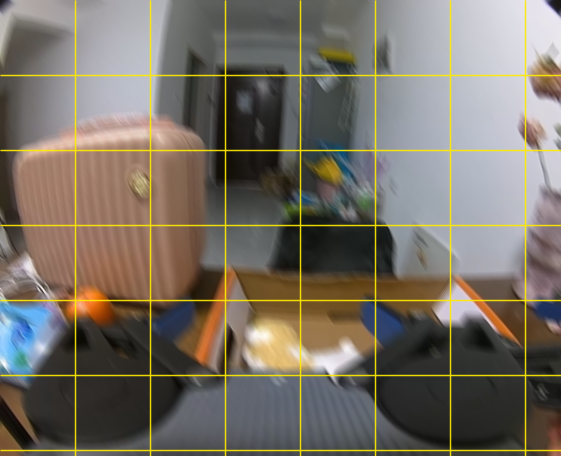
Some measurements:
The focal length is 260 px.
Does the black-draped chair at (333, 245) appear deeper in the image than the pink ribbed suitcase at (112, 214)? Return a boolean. True
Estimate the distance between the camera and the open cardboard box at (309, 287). About 32.6 centimetres.
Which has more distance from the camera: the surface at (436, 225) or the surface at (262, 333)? The surface at (436, 225).
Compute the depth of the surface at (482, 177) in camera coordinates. About 77.8 centimetres.
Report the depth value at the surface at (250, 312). About 33.1 centimetres.
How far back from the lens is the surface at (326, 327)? About 32.6 centimetres.
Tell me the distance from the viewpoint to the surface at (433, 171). About 114.6 centimetres.
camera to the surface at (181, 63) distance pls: About 239.9 centimetres.
